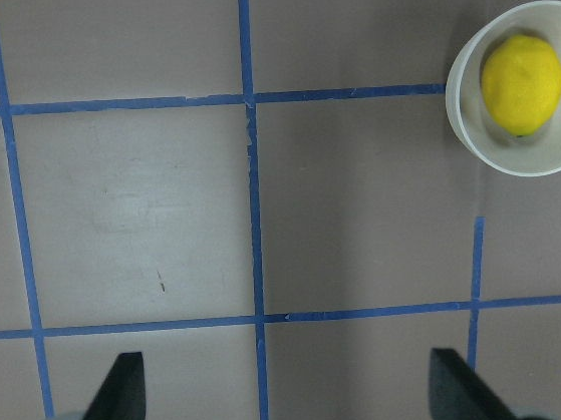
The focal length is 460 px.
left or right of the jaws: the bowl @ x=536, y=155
Right

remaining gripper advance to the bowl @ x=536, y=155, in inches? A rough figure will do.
About 11 in

